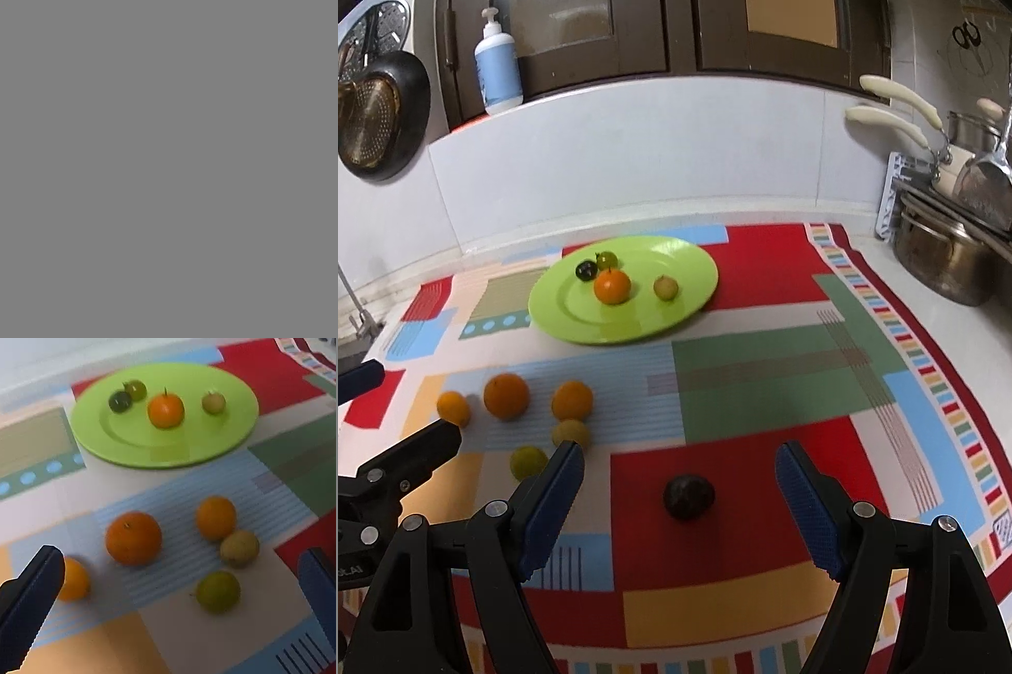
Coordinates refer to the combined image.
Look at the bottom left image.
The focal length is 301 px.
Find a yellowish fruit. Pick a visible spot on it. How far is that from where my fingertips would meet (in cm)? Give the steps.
Where the fingertips would meet: pixel (180, 543), depth ≈ 13.1 cm
Yellowish fruit: pixel (238, 548), depth ≈ 19.8 cm
Forward = object depth − fingertip depth = 19.8 − 13.1 = 6.7 cm
Right of the fingertips ≈ 4.0 cm
Down from the fingertips ≈ 2.3 cm
Total distance = √(forward² + right² + down²) = √(6.7² + 4.0² + 2.3²) = 8.1 cm
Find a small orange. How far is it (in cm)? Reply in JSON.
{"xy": [73, 579], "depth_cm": 18.0}
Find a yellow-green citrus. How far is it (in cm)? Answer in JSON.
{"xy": [217, 590], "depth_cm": 17.7}
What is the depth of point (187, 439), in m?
0.31
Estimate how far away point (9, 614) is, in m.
0.07
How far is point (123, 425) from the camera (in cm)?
33.5
